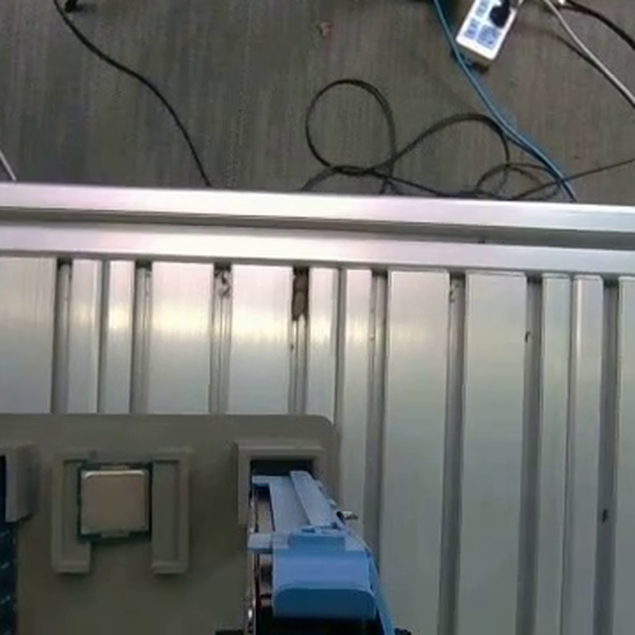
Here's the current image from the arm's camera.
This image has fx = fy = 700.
Is this statement false or true: the small square chip at (113, 500) is not to the right of the disk? true
If the arm must stay on the far side of the small square chip at (113, 500) from the disk, which side of the small square chip at (113, 500) should it be on, left or right? left
